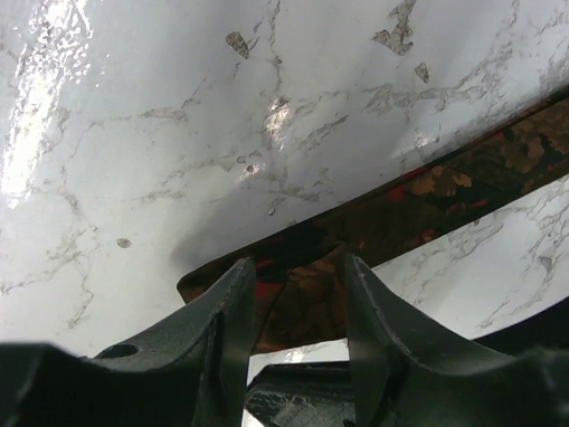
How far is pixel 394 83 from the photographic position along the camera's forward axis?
0.185 meters

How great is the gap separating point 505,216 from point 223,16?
0.589 ft

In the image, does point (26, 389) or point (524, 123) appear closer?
point (26, 389)

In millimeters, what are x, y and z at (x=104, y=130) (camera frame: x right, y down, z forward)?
(-67, -31, 165)

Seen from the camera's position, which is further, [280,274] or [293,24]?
[280,274]

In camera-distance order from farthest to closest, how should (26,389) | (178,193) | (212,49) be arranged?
(178,193), (212,49), (26,389)

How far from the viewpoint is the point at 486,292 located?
0.855ft

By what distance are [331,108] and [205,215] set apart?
7.0cm

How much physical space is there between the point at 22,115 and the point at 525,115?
0.214 meters

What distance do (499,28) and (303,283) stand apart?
138 mm

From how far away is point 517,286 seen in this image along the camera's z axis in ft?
0.872

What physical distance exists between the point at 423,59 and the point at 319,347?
15.9 cm

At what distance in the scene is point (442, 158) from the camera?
206mm

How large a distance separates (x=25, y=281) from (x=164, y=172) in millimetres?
74

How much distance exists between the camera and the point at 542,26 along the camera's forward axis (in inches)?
7.45

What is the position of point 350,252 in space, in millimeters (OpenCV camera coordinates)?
(30, 18, 201)

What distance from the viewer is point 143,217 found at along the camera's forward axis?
0.185 meters

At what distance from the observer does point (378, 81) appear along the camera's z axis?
18.2cm

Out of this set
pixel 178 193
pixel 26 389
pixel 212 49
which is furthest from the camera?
pixel 178 193

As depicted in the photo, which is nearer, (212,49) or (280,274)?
(212,49)

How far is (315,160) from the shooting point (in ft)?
0.631

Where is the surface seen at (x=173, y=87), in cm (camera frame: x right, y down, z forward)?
(-4.1, -4.7, 16.4)

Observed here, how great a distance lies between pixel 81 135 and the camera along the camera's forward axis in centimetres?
16.4
